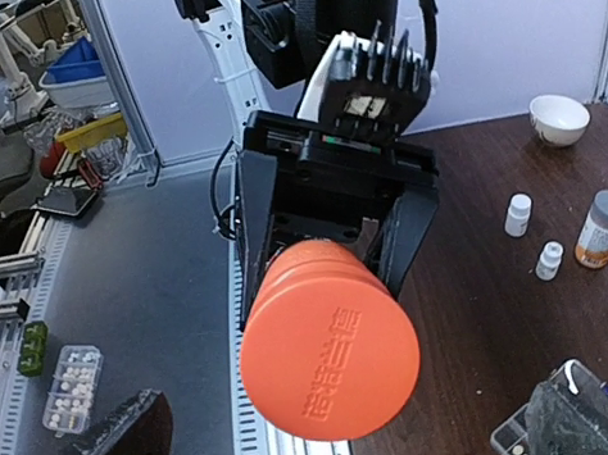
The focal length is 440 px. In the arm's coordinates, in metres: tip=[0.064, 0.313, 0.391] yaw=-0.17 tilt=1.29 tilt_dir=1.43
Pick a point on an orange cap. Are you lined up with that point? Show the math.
Orange cap: at (329, 362)
Where the gripper would land if it went straight down: (361, 449)
Error right in the image ≈ -0.006 m
Error up in the image ≈ 0.021 m
Image right, in the arm's axes = (cos(yaw), sin(yaw)) = (cos(-0.17), sin(-0.17)) = (0.986, -0.169)
Image up, in the arm's axes = (-sin(yaw), cos(yaw)) = (0.169, 0.986)
Move = error right × image right + error up × image up = -0.006 × (0.986, -0.169) + 0.021 × (0.169, 0.986) = (-0.002, 0.022) m
Target = tip + move = (0.064, 0.313) + (-0.002, 0.022) = (0.062, 0.335) m
Length of the move = √((-0.002)² + 0.022²) = 0.022 m
Lined up (within 0.02 m)? 0.022 ≥ 0.02, so no
